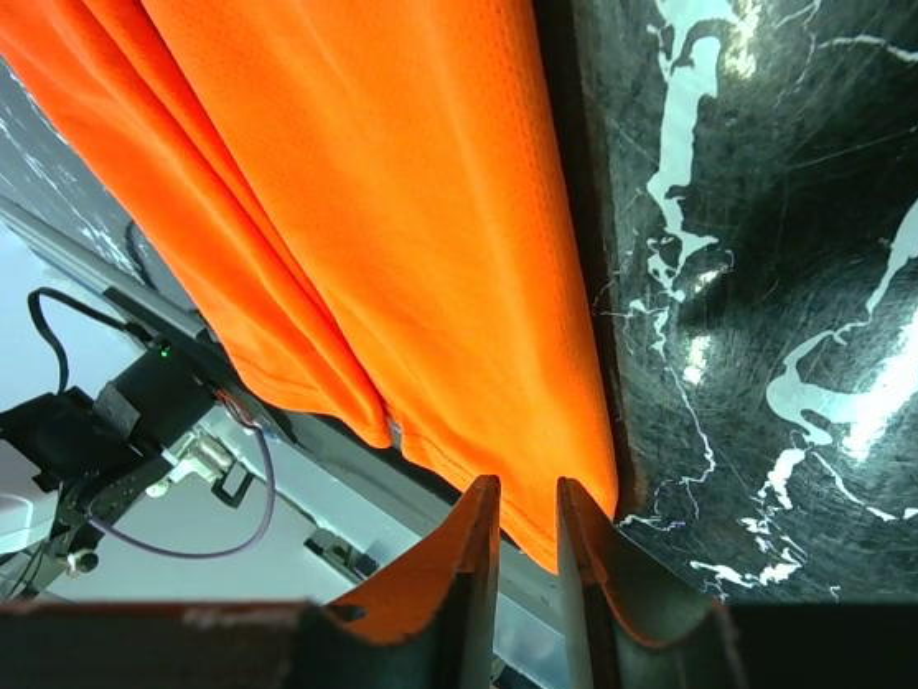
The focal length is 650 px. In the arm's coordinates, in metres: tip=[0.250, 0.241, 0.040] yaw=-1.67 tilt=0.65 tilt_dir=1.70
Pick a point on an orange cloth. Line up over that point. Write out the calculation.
Orange cloth: pixel (338, 165)
Spot straight below the gripper: (592, 404)
Gap right in the image: about -0.072 m
Gap up in the image: about 0.040 m
Image right, in the arm's axes = (cos(yaw), sin(yaw)) = (cos(-1.67), sin(-1.67)) = (-0.099, -0.995)
Image up, in the arm's axes = (-sin(yaw), cos(yaw)) = (0.995, -0.099)
Move = gap right * image right + gap up * image up = -0.072 * (-0.099, -0.995) + 0.040 * (0.995, -0.099) = (0.047, 0.068) m
Goal = tip + move = (0.250, 0.241) + (0.047, 0.068) = (0.297, 0.309) m
Distance to move = sqrt(0.047^2 + 0.068^2) = 0.083 m
Already lined up (within 0.02 m)? 0.083 >= 0.02, so no
